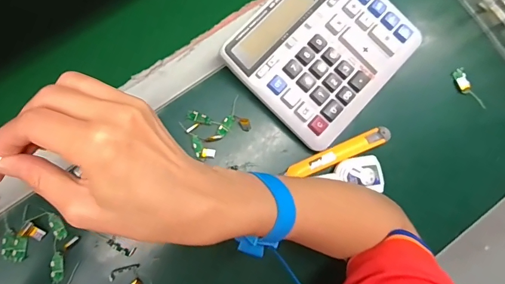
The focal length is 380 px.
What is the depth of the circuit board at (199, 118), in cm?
42.3
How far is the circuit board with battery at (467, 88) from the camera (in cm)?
44.3
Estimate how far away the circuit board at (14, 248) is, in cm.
38.4
